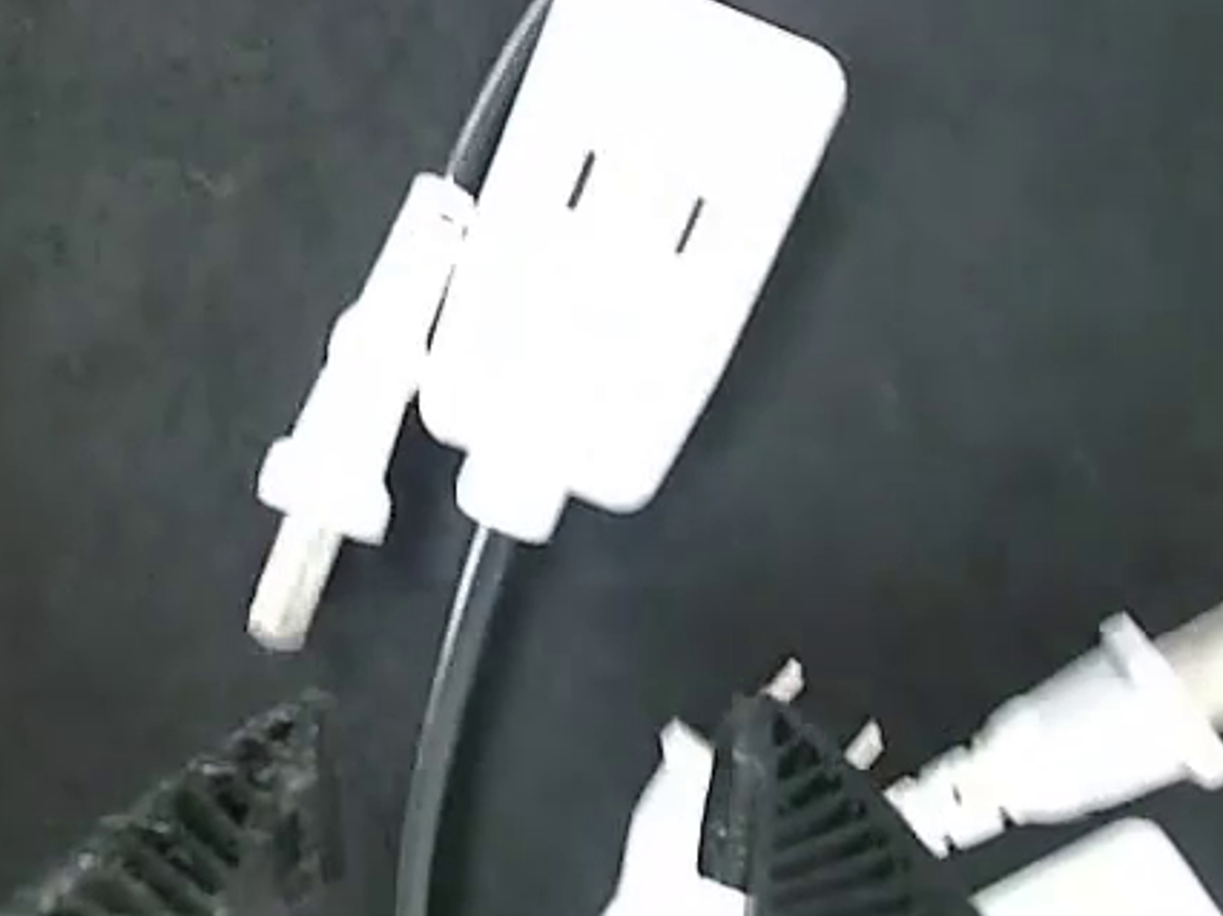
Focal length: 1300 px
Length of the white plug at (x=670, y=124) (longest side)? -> About 0.058 meters.
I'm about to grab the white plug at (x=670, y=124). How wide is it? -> Best guess: 0.030 meters.
